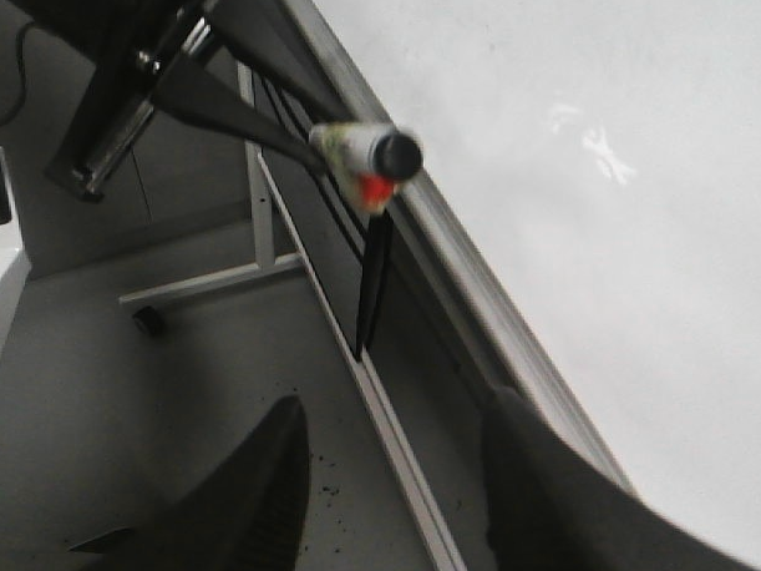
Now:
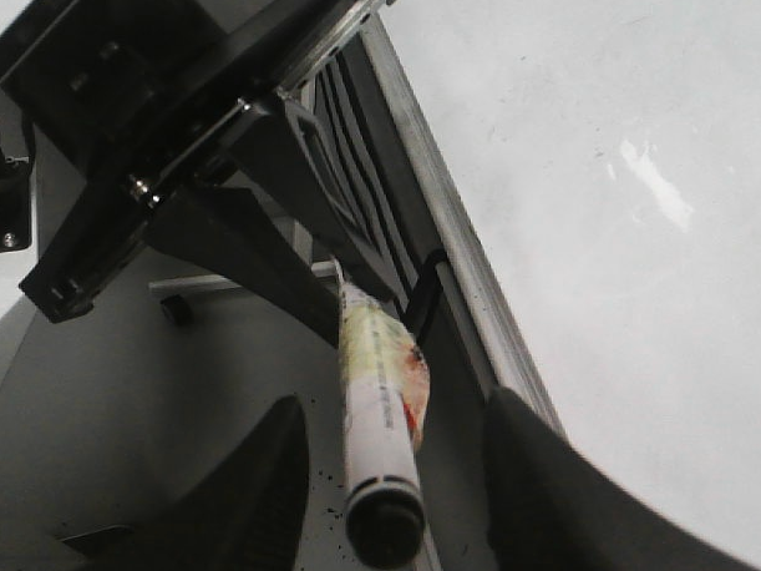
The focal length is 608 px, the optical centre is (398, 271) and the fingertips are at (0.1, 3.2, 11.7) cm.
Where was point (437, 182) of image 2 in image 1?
[367, 105]
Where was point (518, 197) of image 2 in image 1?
[435, 101]
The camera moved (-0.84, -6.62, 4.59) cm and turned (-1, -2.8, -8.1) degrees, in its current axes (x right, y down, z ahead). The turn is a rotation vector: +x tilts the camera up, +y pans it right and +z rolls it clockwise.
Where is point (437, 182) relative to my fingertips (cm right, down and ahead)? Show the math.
Match in image 1: (367, 105)
Lens distortion: small
Without the rotation = (367, 105) rotated by (1, 2.8, 8.1) degrees = (421, 93)
Parallax in y = 93 − 182 = -89 px
Pixels from centre = 93 − 271 = -178 px
Depth = (focal length × move down − pixels from centre × move ahead) / parallax = (608 × (-6.62) − (-178) × 4.59) / (-89) = (-4024.96 − (-817.02)) / (-89) = -3207.94 / (-89) = 36.0 cm
Right of the camera = (x − centre x) × depth / focal length = (437 − 398) × 36.0 / 608 = 2.3 cm
Down from the camera = (y − centre y) × depth / focal length = (182 − 271) × 36.0 / 608 = -5.3 cm
From the fingertips = (right, down, depth) − fingertips = (2.3, -5.3, 36.0) − (0.1, 3.2, 11.7) = (2.2, -8.5, 24.3) cm
Between the fingers? no
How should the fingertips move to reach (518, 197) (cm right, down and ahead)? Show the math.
Match in image 1: (435, 101)
Lens distortion: small
Without the rotation = (435, 101) rotated by (1, 2.8, 8.1) degrees = (490, 98)
Parallax in y = 98 − 197 = -99 px
Pixels from centre = 98 − 271 = -173 px
Depth = (focal length × move down − pixels from centre × move ahead) / parallax = (608 × (-6.62) − (-173) × 4.59) / (-99) = (-4024.96 − (-794.07)) / (-99) = -3230.89 / (-99) = 32.6 cm
Right of the camera = (x − centre x) × depth / focal length = (518 − 398) × 32.6 / 608 = 6.4 cm
Down from the camera = (y − centre y) × depth / focal length = (197 − 271) × 32.6 / 608 = -4.0 cm
From the fingertips = (right, down, depth) − fingertips = (6.4, -4.0, 32.6) − (0.1, 3.2, 11.7) = (6.3, -7.2, 20.9) cm
Between the fingers? no
